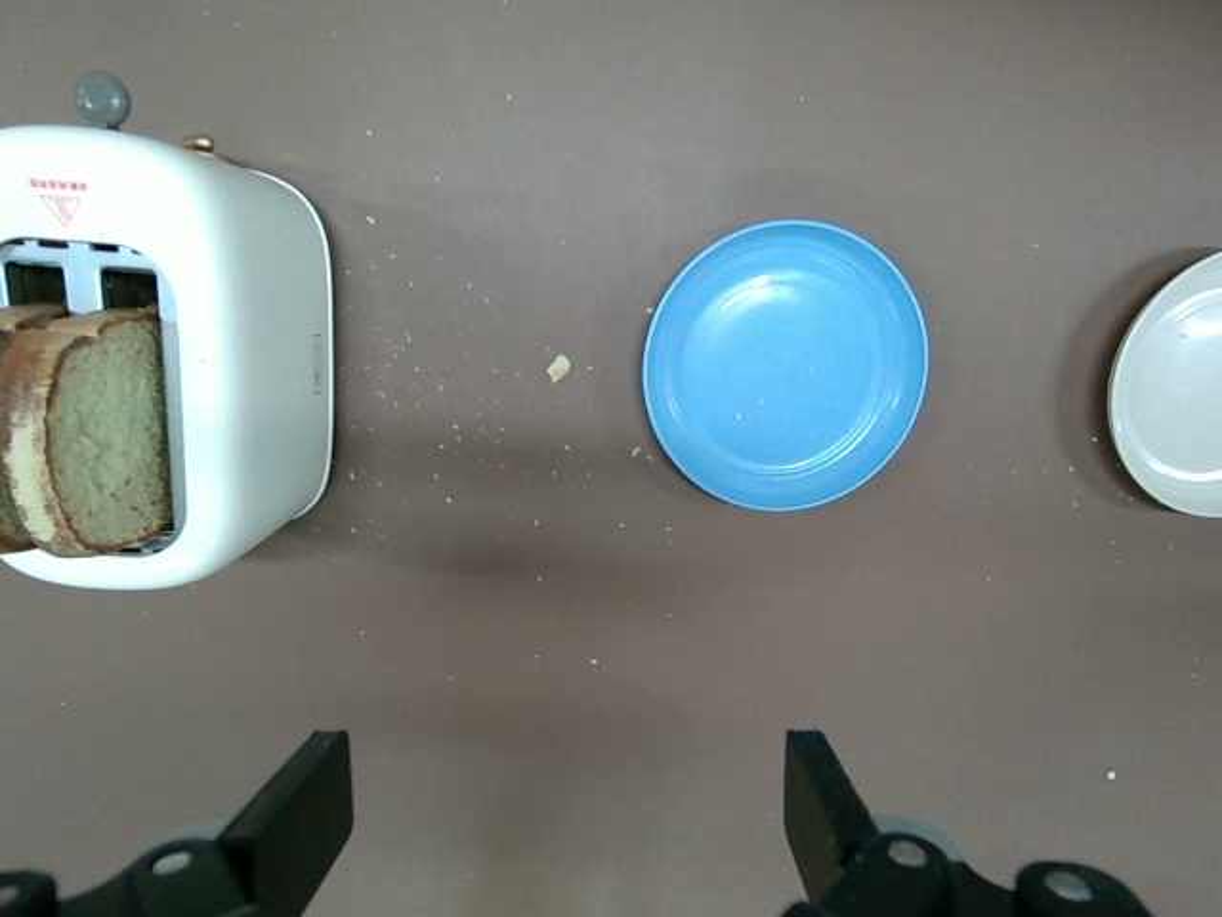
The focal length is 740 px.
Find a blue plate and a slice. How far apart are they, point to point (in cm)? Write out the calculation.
Blue plate: pixel (787, 348), depth: about 51.7 cm
Slice: pixel (83, 383), depth: about 30.7 cm
Offset in the image plane: about 34.6 cm
Depth offset = 51.7 - 30.7 = 21.0 cm
Distance = sqrt(offset in the image plane^2 + depth offset^2) = sqrt(34.6^2 + 21.0^2) = 40.5 cm
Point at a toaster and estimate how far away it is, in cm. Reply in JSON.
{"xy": [117, 218], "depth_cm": 33.1}
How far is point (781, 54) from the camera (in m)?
0.481
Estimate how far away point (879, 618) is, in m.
0.577
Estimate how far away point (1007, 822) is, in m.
0.628
